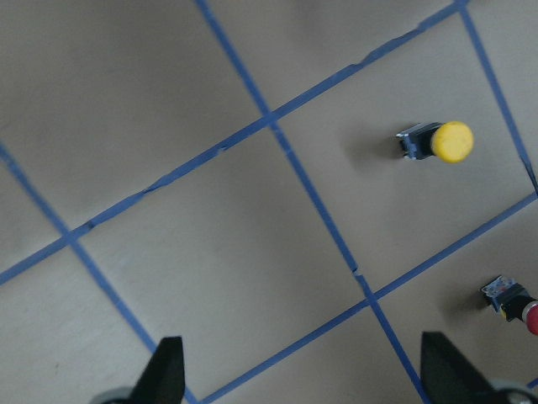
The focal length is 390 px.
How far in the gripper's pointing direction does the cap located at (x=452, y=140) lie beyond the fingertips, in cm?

About 24.8 cm along the axis.

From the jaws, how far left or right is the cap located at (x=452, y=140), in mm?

That's 170 mm to the right.

